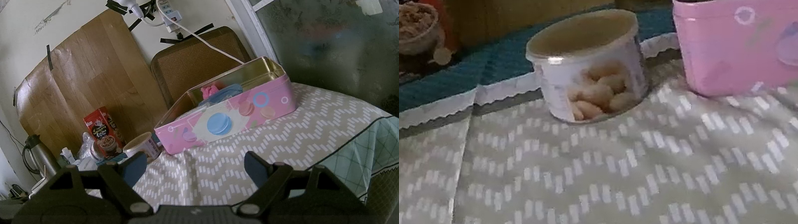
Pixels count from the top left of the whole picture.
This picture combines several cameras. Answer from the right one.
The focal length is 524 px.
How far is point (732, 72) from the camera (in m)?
0.34
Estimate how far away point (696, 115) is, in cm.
33.0
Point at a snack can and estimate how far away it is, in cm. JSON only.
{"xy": [587, 64], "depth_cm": 33.7}
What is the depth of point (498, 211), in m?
0.29
